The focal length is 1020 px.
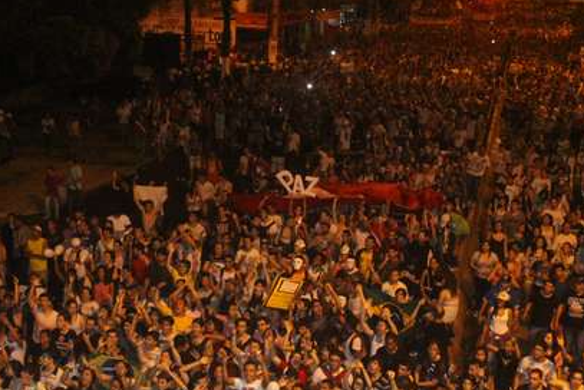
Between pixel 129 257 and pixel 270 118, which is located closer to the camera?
pixel 129 257

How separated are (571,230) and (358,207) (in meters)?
3.61

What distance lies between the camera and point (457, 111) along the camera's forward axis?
2627 centimetres

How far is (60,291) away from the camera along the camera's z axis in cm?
1402

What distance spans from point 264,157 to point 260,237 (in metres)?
11.0

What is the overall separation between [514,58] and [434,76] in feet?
55.5

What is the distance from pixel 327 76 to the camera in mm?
37526

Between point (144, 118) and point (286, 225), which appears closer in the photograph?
point (286, 225)

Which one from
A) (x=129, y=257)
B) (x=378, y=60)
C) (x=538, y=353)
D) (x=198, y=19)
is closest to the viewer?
(x=538, y=353)

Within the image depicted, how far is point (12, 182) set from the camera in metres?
24.5

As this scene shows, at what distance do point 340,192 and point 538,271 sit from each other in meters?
6.24

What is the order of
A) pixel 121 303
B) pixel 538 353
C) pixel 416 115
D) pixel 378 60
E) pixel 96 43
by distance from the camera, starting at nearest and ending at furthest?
pixel 538 353 < pixel 121 303 < pixel 416 115 < pixel 96 43 < pixel 378 60

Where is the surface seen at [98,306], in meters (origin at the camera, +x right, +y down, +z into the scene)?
(-2.21, 1.27, 11.56)

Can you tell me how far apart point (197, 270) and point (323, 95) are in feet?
67.1

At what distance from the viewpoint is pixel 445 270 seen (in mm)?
14081

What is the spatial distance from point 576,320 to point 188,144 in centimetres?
1436

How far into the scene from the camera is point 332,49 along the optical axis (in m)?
61.8

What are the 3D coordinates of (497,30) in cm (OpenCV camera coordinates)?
(1565, -1249, 7855)

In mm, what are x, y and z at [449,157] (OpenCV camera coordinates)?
(3233, -774, 20924)

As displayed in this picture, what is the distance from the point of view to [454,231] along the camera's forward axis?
15.2 metres

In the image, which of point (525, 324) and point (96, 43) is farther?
point (96, 43)

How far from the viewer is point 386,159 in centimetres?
2046

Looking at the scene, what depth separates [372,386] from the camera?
9296 millimetres
